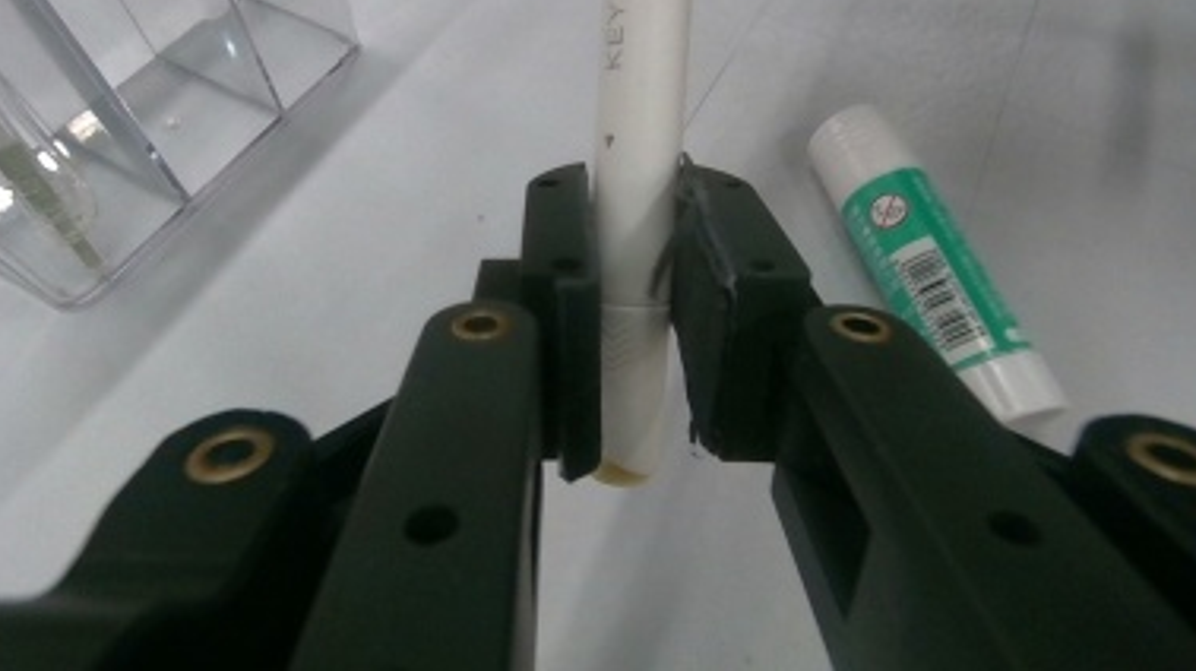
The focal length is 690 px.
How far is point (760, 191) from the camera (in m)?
0.211
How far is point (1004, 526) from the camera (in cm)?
5.5
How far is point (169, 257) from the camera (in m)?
0.191
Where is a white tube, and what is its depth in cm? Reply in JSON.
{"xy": [634, 299], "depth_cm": 11.2}
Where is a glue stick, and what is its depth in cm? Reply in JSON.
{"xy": [941, 295], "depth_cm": 16.7}
